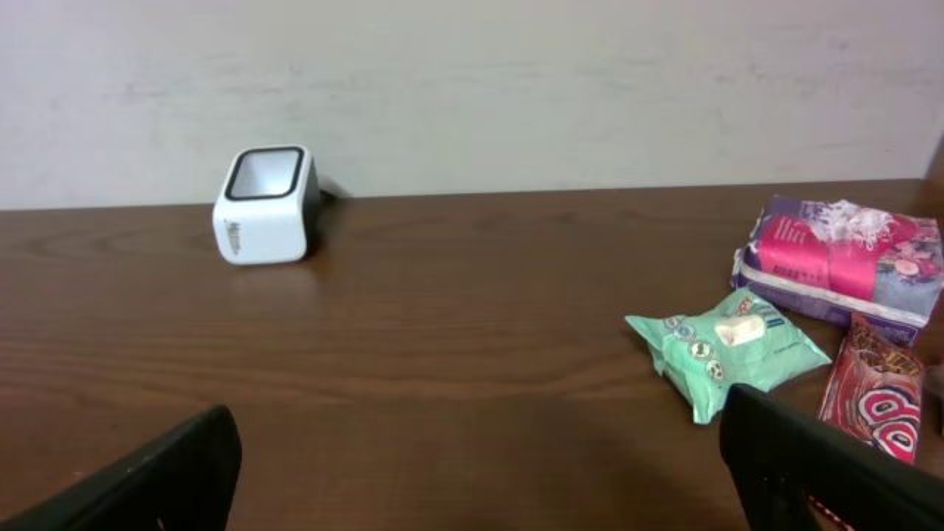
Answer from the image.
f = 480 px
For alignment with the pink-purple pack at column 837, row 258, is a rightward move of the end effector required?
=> yes
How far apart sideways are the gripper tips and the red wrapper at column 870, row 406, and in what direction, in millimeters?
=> 238 millimeters to the right
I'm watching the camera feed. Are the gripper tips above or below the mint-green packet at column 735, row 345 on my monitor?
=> below
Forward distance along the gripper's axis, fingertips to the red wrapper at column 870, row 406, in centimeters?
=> 15.0 centimeters
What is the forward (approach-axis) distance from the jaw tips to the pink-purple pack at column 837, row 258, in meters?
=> 0.254 meters
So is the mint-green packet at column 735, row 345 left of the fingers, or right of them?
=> right
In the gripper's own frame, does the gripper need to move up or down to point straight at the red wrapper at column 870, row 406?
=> down
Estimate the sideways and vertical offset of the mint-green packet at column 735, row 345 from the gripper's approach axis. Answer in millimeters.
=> 171 millimeters to the right / 104 millimeters down
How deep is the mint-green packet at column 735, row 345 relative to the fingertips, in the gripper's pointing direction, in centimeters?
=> 18.6 centimeters
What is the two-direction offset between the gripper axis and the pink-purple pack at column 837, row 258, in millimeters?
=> 274 millimeters to the right / 73 millimeters down
